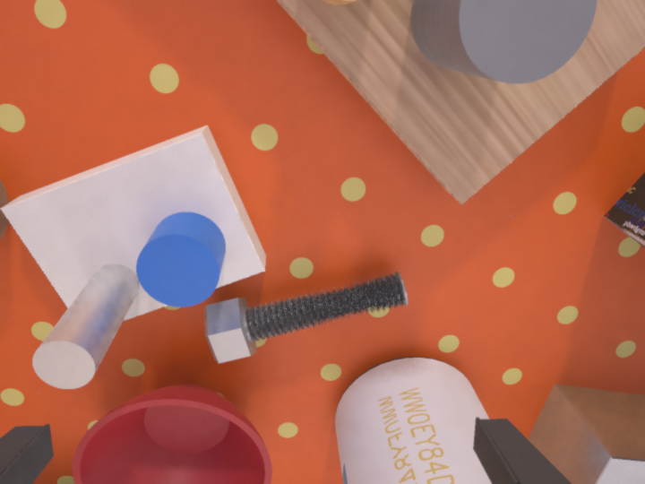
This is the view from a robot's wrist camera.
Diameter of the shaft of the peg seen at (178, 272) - 29 mm
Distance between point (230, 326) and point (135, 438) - 90 mm
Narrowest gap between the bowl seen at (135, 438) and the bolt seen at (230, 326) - 16 mm
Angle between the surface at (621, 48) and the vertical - 90 deg
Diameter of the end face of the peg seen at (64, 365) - 18 mm
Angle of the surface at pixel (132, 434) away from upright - 36 deg
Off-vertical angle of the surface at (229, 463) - 35 deg
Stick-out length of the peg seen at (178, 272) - 23 mm
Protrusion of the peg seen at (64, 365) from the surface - 52 mm
